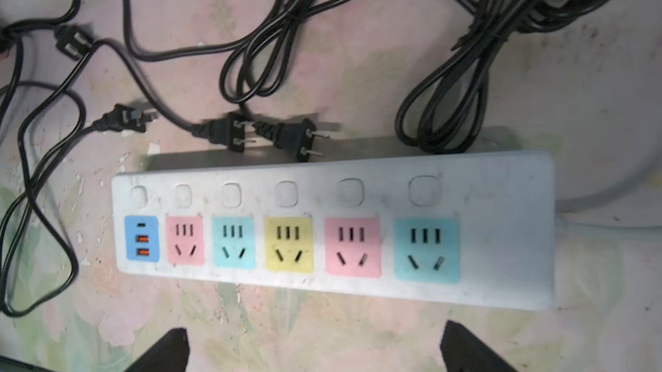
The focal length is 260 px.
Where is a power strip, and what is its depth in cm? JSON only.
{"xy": [500, 227], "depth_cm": 13.6}
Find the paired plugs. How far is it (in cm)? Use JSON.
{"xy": [232, 133], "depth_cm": 20.1}
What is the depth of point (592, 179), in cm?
14.8
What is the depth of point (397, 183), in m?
0.15
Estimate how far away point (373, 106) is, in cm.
18.2
